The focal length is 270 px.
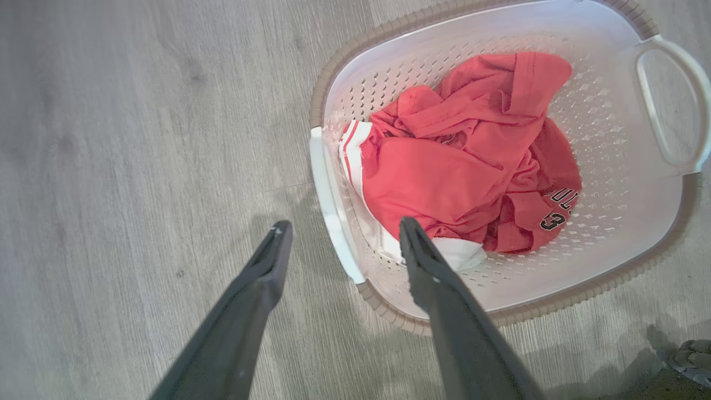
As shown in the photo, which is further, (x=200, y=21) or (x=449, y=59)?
(x=200, y=21)

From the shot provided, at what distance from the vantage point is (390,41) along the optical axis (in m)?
0.224

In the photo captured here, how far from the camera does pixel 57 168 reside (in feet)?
1.171

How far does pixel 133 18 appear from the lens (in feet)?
1.174

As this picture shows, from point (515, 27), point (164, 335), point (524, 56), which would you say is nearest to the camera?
point (515, 27)

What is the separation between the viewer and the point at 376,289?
8.20 inches

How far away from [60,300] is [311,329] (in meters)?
0.342

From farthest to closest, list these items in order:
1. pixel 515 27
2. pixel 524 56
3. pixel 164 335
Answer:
1. pixel 164 335
2. pixel 524 56
3. pixel 515 27

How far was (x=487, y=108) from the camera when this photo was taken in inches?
11.31

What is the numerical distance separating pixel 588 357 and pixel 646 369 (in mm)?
99

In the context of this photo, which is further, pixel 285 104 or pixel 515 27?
pixel 285 104

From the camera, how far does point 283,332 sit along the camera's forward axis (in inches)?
13.58

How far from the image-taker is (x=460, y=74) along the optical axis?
0.957 feet

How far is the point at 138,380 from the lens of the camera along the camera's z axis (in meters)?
0.338

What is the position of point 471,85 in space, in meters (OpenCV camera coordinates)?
(0.126, -0.116, 0.292)

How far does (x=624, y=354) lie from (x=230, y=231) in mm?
562

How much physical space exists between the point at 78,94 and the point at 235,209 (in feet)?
0.914

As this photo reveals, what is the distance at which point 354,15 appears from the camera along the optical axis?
1.196 feet

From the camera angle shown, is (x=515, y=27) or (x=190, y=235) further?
(x=190, y=235)

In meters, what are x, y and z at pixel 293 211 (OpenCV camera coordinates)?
(-0.081, 0.026, 0.358)

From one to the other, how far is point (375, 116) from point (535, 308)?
23.3 centimetres

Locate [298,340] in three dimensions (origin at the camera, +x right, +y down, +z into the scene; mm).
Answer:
(-72, 190, 345)

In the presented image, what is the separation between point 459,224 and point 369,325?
174mm
